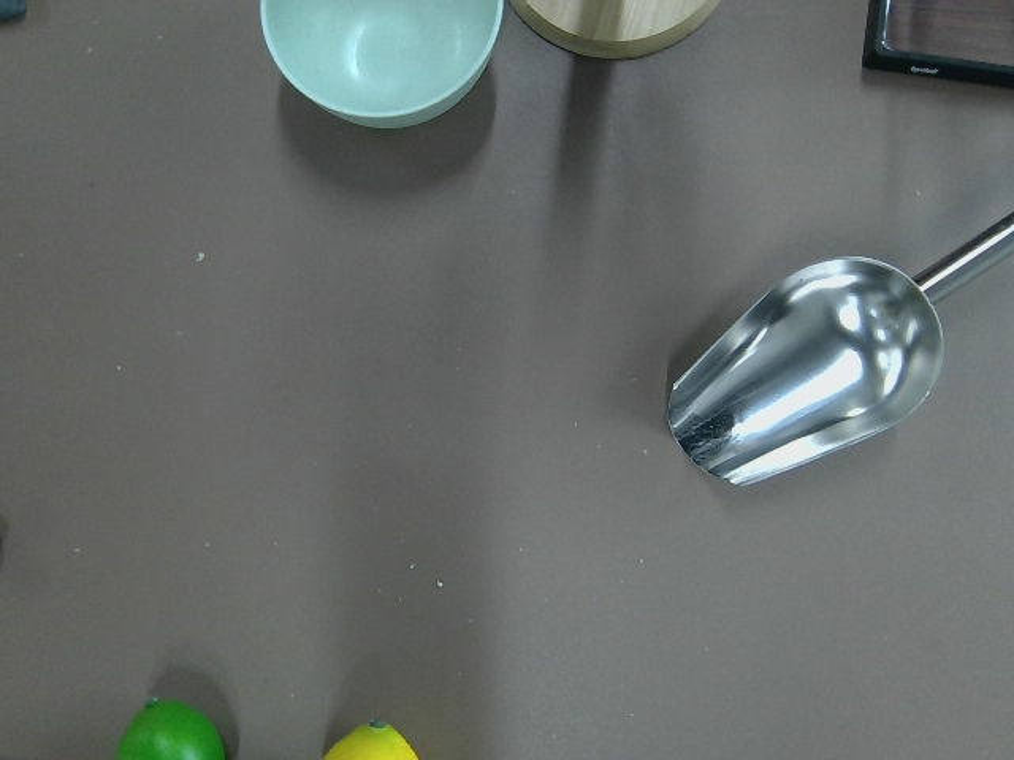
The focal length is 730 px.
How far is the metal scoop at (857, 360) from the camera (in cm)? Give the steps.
Physical size ≈ 9.8 cm
Opposite edges: (817, 263), (885, 428)
Apparent size = √((885 - 817)² + (428 - 263)²) = 178 px
Depth = focal length × physical size / apparent size = 730 × 9.8 / 178 = 40.2 cm
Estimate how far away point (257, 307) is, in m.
0.45
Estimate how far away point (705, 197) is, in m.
0.44
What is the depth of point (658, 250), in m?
0.44
